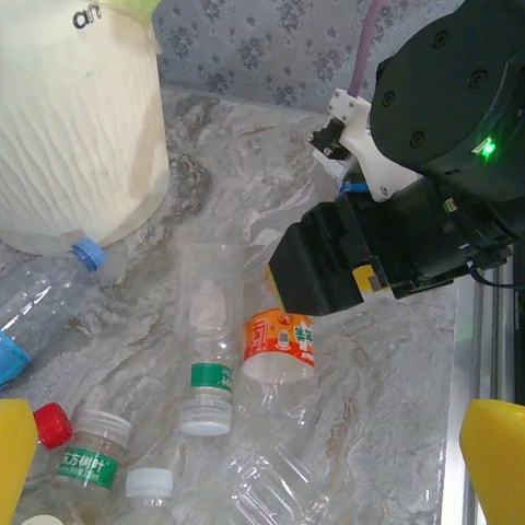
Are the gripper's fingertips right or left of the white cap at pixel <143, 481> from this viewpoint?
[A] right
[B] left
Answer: [A] right
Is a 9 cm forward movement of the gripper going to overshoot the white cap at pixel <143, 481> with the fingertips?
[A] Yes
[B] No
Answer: [B] No
